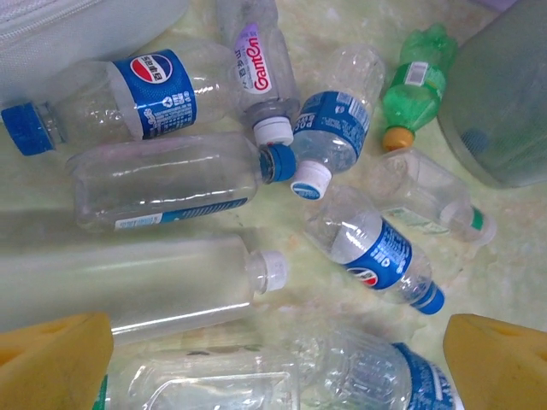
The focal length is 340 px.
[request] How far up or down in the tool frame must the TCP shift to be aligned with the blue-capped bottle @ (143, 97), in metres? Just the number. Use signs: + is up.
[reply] 0.027
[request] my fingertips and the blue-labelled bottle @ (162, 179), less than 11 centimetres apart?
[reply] No
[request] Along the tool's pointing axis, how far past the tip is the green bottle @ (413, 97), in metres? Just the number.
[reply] 0.301
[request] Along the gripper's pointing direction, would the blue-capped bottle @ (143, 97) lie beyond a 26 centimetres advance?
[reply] No
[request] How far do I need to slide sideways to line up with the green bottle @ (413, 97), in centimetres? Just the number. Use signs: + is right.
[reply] 14.2
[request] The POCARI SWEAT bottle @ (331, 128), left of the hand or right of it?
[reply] right
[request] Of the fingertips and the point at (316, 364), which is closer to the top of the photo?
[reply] The fingertips
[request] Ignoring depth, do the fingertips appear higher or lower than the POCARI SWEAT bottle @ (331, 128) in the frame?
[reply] Lower
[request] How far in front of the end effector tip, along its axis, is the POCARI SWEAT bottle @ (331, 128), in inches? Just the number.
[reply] 7.9
